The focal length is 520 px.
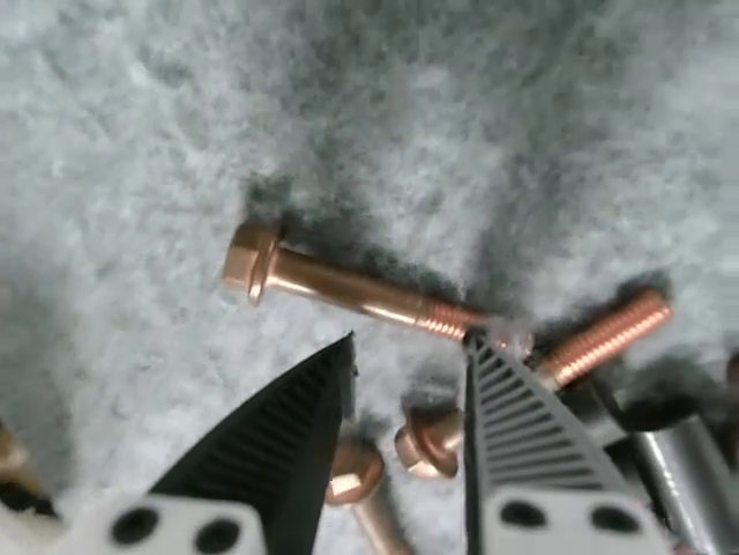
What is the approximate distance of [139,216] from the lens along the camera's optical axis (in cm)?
12.6

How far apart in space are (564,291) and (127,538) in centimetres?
9.7

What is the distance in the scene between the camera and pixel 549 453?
0.265ft

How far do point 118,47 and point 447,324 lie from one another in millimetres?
93

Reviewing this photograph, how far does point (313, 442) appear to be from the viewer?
10.2cm

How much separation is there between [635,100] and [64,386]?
168mm

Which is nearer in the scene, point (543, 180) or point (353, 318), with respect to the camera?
point (543, 180)

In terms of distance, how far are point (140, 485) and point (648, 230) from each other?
168 millimetres

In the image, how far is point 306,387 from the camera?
0.366ft

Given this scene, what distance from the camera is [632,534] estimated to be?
65 millimetres

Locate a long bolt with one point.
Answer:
[348,290]

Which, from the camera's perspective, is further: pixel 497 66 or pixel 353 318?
pixel 353 318

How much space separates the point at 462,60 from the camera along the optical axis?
101 millimetres

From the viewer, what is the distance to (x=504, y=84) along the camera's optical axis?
101mm

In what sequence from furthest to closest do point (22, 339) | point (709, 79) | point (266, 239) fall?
point (22, 339)
point (266, 239)
point (709, 79)

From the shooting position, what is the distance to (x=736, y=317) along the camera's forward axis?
11.7 centimetres

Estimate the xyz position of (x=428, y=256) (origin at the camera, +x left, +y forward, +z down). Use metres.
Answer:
(-0.014, 0.120, -0.005)

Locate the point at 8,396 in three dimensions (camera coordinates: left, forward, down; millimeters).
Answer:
(113, 163, 37)
